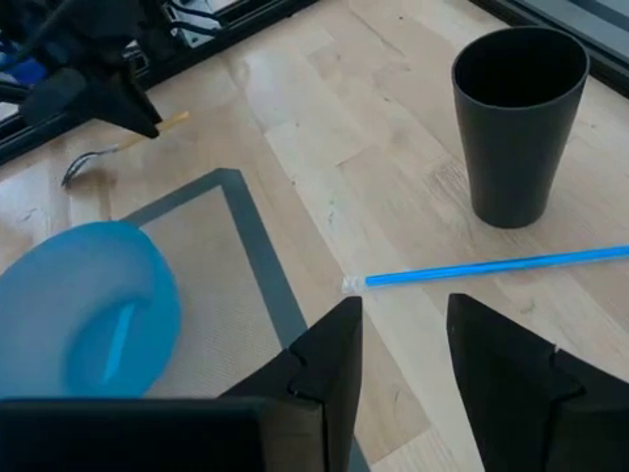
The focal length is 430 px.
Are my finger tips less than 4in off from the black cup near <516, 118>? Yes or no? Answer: No.
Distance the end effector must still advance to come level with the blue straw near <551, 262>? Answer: Something like 18.9cm.
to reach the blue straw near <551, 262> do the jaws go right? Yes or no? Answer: Yes.
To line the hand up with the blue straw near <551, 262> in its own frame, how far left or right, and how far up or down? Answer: It's 12.7cm to the right and 7.0cm down.
